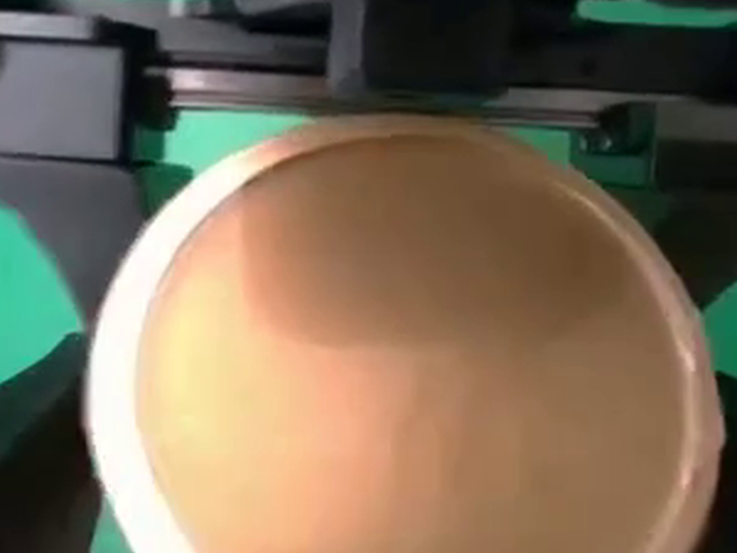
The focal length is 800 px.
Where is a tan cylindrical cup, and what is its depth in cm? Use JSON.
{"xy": [401, 399], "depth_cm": 7.9}
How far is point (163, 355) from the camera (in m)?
0.08
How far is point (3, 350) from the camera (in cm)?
31.9
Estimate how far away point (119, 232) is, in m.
0.11
